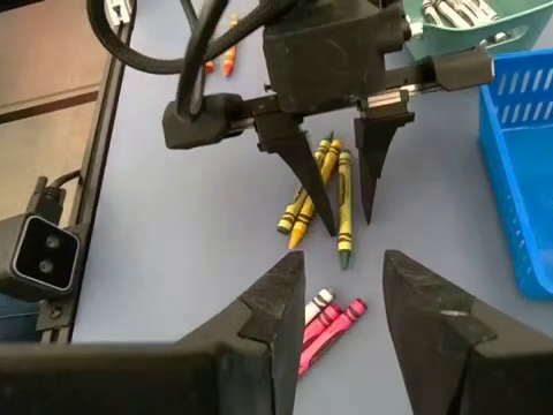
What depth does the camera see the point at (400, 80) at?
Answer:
About 20.4 centimeters
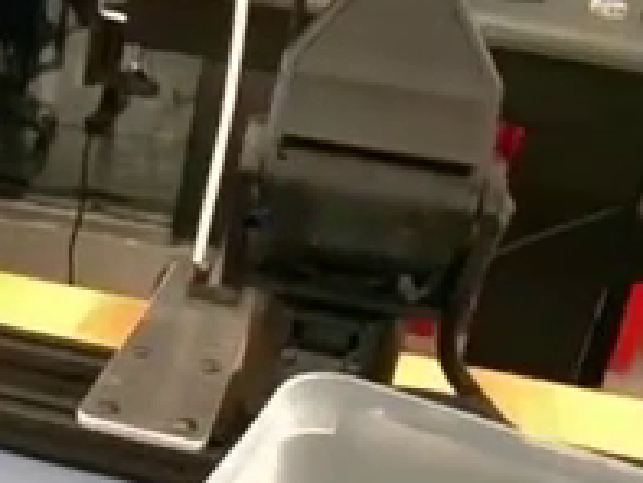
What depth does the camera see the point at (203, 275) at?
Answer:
About 51.8 centimeters
